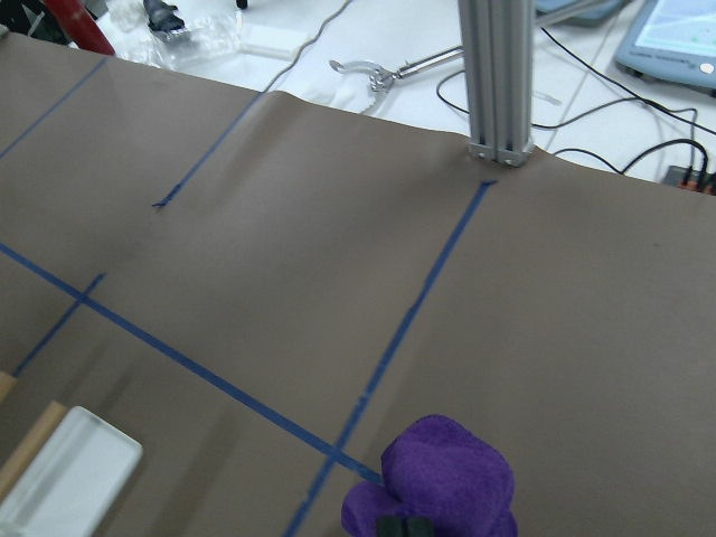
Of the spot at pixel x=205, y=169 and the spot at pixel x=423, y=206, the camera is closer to the spot at pixel x=423, y=206.
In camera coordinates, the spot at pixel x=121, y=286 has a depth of 65.5 cm.
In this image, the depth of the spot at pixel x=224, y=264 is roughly 63.2 cm.
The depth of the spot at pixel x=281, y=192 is 67.5 cm.
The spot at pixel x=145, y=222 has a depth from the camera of 71.0 cm.
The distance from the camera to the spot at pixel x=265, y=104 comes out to 78.8 cm.
